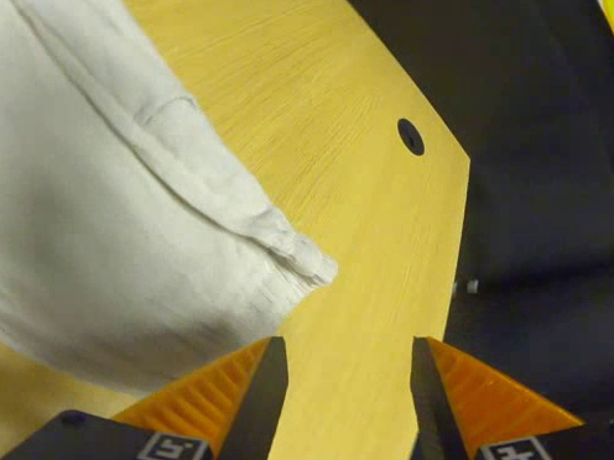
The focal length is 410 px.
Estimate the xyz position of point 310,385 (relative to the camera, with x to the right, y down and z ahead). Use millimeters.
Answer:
(-1, 120, 251)

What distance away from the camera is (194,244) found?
0.227 meters

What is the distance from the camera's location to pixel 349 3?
0.480 meters

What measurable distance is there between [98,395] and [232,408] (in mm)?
118

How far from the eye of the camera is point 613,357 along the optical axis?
1.407 ft

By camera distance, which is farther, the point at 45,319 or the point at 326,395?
the point at 326,395

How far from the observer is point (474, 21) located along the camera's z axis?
40.9cm

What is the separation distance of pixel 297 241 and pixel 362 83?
281mm

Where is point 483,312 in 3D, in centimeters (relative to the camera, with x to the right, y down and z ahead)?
(28.9, 16.6, 61.1)

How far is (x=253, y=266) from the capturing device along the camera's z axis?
0.827 feet

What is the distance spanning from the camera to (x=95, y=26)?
0.674 feet

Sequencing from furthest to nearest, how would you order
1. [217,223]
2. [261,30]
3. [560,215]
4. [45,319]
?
[560,215] → [261,30] → [217,223] → [45,319]

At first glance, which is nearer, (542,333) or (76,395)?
(76,395)

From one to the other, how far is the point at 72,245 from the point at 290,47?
1.056ft

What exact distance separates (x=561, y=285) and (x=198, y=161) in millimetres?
621

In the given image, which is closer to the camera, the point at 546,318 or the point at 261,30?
the point at 261,30

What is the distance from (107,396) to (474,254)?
660mm

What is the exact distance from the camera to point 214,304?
0.747ft

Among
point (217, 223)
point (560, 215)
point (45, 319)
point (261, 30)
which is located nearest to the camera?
point (45, 319)

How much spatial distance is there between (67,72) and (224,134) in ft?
0.420

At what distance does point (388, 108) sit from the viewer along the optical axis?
0.470 m

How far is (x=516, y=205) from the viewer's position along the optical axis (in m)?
0.642

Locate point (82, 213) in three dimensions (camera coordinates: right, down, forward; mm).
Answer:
(-119, -6, 186)
